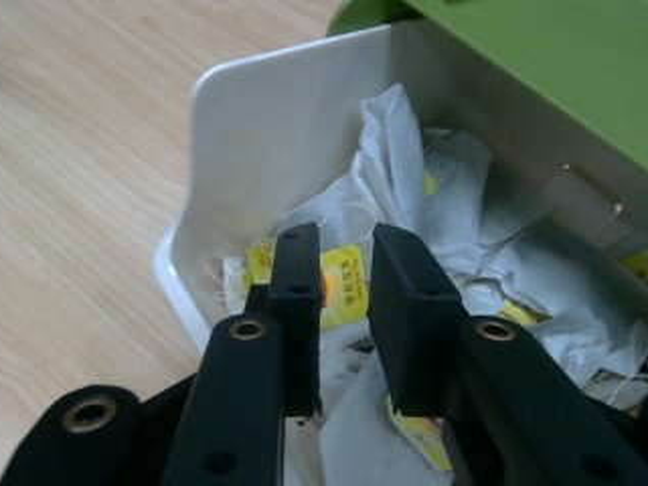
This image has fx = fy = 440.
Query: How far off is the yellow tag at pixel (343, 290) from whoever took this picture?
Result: about 15 centimeters
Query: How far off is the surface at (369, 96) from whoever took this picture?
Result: about 15 centimeters
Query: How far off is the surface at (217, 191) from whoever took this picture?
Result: about 14 centimeters
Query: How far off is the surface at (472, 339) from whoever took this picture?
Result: about 7 centimeters
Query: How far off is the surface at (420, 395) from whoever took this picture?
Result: about 8 centimeters
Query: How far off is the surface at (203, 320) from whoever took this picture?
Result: about 13 centimeters
